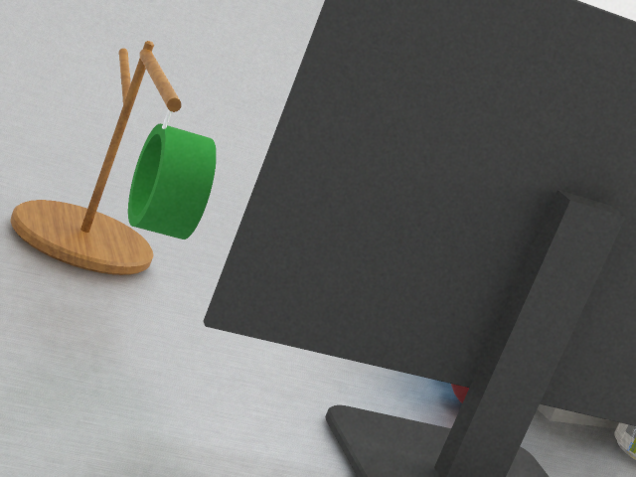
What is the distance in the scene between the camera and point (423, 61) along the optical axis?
3.680ft

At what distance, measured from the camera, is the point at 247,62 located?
8.888ft

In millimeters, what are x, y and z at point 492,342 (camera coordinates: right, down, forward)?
(148, 88, 1234)

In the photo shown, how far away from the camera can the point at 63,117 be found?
1904mm

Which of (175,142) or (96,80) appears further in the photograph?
(96,80)

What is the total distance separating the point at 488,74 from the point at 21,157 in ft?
2.378

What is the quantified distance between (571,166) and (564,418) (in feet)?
1.378

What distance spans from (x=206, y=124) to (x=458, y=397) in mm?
829

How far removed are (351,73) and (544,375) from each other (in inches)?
12.62

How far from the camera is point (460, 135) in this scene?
3.791ft

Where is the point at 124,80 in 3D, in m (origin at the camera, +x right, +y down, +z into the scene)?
(-0.198, -0.161, 1.489)

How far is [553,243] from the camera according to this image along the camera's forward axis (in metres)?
1.187

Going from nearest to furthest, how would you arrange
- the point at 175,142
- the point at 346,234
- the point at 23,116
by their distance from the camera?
1. the point at 346,234
2. the point at 175,142
3. the point at 23,116

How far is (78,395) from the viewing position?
1171 mm

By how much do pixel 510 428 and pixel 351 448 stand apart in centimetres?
13.8

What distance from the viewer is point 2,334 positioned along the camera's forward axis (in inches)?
48.21

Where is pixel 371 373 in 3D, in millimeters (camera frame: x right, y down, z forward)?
(53, 135, 1457)

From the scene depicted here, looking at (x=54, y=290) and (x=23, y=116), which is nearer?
(x=54, y=290)

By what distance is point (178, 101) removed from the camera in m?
1.267

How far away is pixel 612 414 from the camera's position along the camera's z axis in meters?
1.307

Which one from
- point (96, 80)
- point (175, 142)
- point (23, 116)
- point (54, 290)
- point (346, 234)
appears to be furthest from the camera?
point (96, 80)

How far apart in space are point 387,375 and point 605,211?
0.362 meters

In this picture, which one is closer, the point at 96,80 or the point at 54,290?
the point at 54,290
